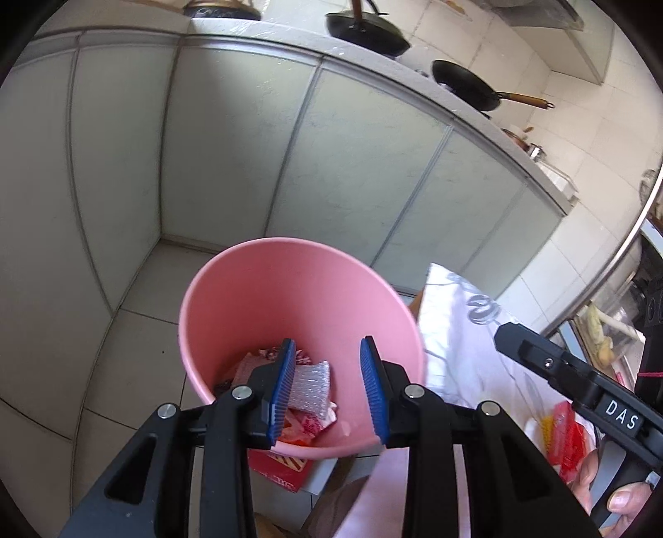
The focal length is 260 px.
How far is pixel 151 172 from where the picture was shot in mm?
549

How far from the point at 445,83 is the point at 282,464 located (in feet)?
3.859

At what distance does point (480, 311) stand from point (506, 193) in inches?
25.98

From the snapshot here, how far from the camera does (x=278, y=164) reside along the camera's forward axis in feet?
2.108

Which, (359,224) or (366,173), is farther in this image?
(359,224)

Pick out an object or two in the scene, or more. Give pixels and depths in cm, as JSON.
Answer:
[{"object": "wrappers", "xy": [307, 426], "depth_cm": 30.0}, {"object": "pink bin", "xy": [290, 289], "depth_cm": 31.8}]

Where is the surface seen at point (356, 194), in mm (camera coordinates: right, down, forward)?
(78, -258, 725)

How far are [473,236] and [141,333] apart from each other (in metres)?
1.156

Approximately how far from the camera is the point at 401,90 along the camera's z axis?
1.649 feet

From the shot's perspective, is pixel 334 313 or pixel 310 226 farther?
pixel 310 226

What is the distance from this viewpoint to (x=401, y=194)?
0.729 metres

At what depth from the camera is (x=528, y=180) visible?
665mm

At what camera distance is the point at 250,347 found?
357 mm

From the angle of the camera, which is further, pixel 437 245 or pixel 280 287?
pixel 437 245

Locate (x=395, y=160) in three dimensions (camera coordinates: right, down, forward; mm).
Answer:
(185, -341, 650)

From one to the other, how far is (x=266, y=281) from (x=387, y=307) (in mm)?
143

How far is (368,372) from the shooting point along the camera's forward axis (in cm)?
10.0

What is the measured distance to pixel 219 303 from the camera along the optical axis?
23.9 cm
